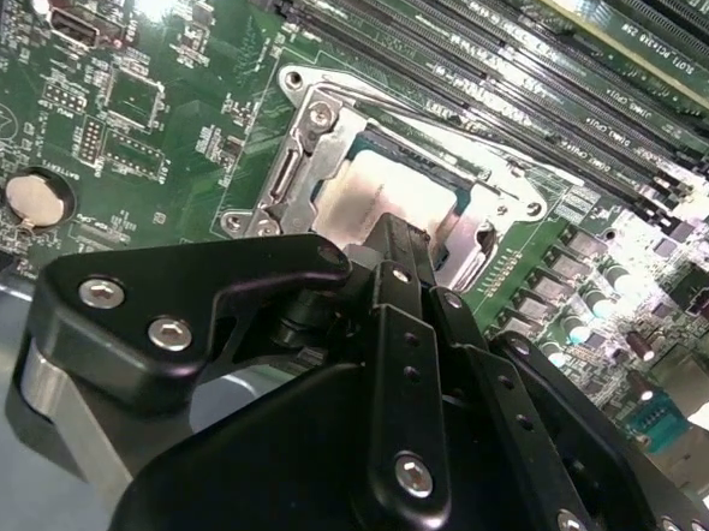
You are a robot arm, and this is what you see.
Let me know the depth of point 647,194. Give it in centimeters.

About 16.1cm.

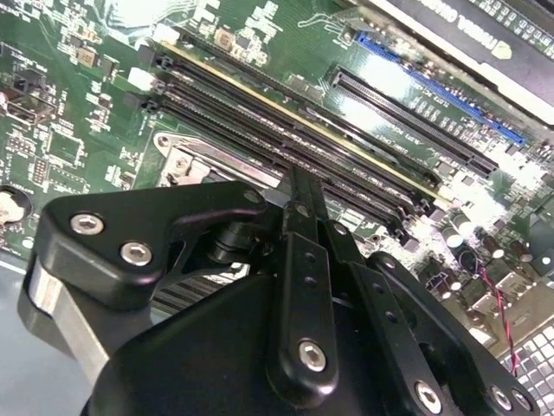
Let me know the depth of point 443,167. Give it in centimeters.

About 17.2cm.

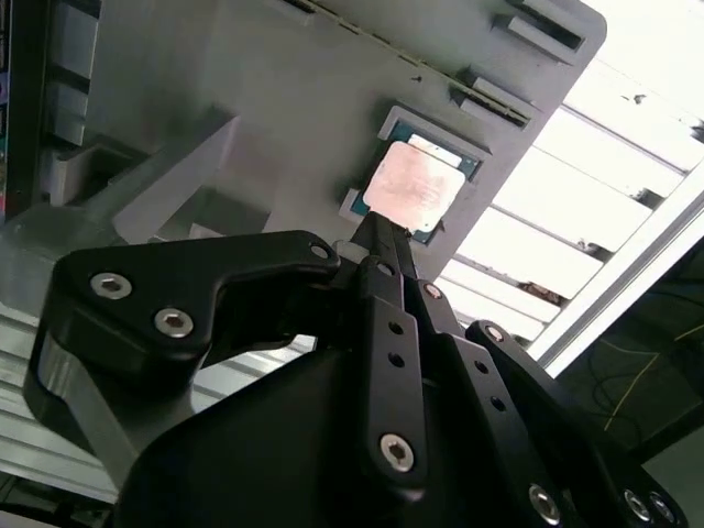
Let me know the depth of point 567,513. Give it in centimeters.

About 6.5cm.

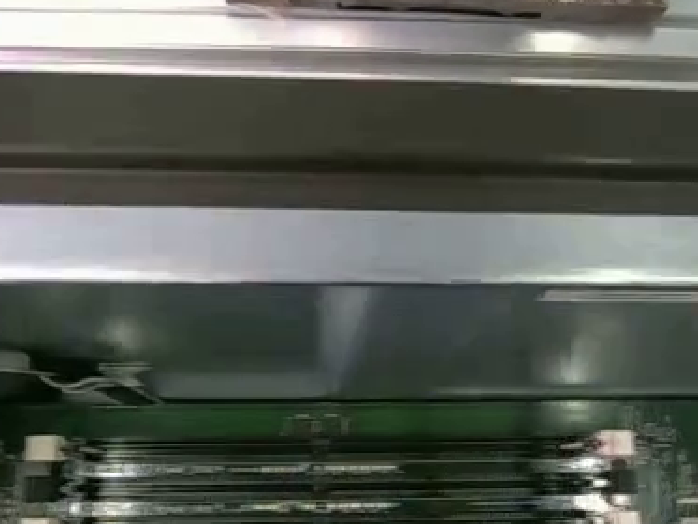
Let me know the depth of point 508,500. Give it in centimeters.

About 20.1cm.

